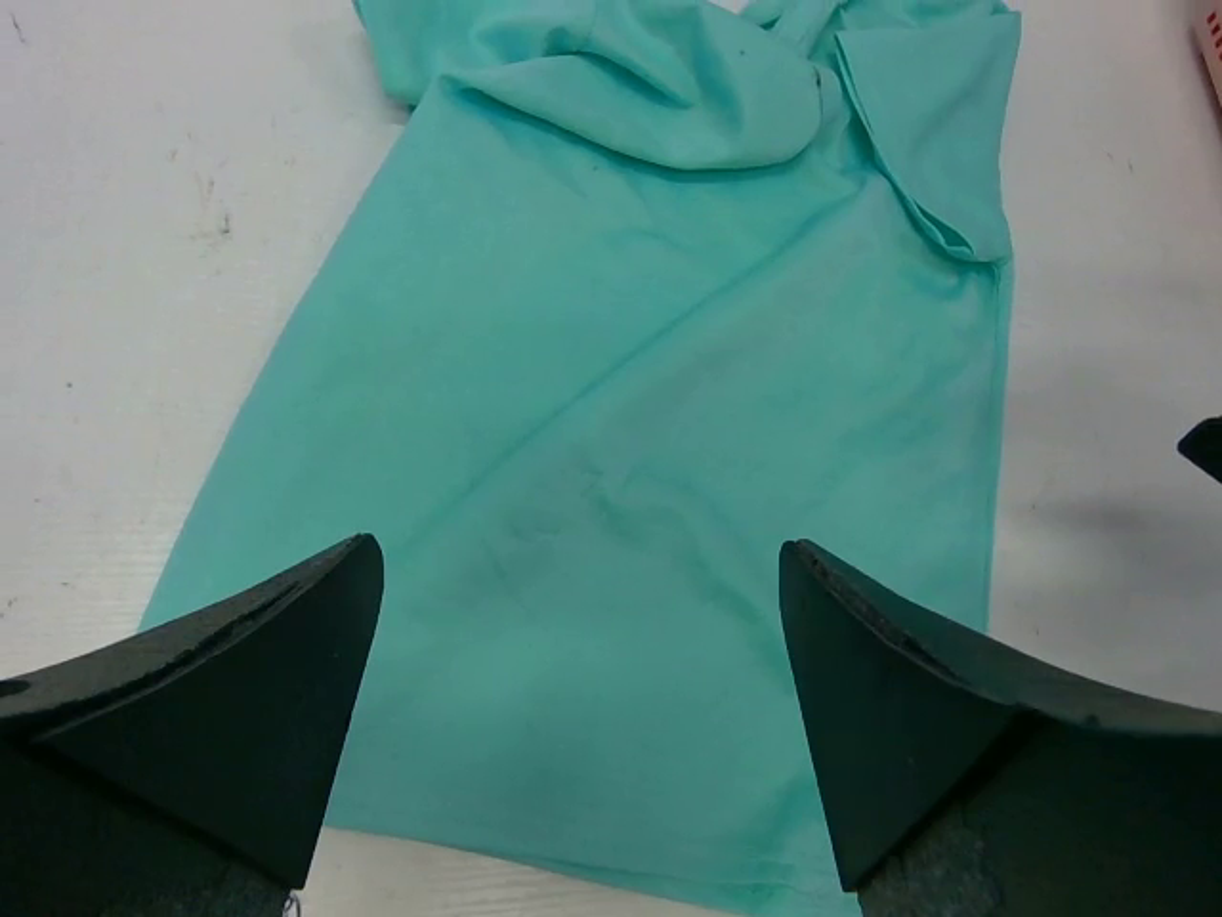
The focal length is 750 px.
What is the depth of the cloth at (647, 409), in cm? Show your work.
Actual span ≈ 37.0 cm
Opposite edges: (284, 331), (995, 485)
Apparent span = √((995 − 284)² + (485 − 331)²) = 727 px
Depth = focal length × actual span / apparent span = 750 × 37.0 / 727 = 38.2 cm
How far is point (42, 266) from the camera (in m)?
0.317
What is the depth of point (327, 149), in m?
0.362
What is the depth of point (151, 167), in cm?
33.9
